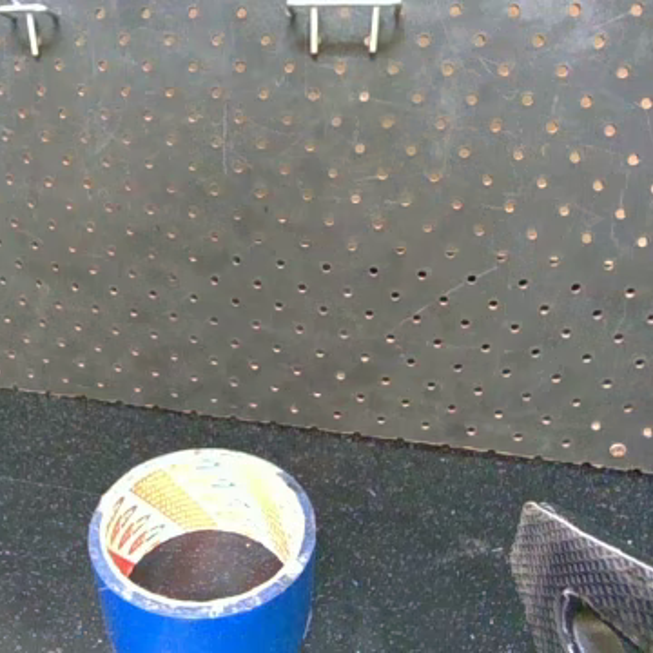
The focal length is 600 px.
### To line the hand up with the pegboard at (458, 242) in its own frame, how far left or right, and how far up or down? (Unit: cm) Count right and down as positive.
+10.9, +3.3

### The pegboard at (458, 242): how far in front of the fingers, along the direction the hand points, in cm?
22.7

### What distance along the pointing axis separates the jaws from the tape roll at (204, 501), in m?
0.137

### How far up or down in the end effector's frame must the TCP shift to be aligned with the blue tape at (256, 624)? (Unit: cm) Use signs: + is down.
+11.6

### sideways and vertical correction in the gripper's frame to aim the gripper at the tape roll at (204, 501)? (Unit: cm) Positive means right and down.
-2.2, +13.1

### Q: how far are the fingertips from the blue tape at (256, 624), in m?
0.132

